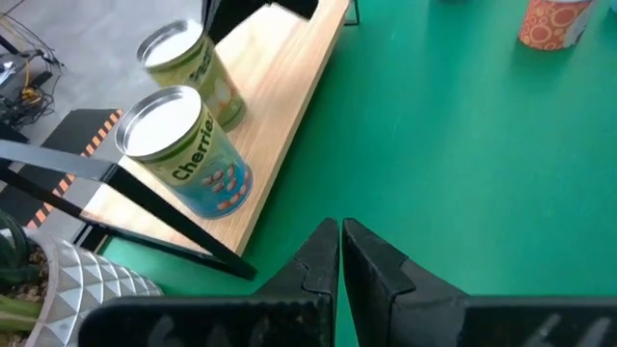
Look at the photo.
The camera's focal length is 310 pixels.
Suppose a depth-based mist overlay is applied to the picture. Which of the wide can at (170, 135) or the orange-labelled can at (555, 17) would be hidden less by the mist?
The wide can.
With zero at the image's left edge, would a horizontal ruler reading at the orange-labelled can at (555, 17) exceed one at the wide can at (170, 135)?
Yes.
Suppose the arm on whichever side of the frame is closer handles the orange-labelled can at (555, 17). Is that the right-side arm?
Yes.
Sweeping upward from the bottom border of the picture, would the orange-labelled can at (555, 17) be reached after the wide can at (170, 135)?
Yes.
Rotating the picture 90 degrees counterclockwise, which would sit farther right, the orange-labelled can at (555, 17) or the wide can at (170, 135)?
The wide can.
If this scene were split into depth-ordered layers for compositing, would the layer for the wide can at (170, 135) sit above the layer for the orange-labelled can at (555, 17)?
Yes.
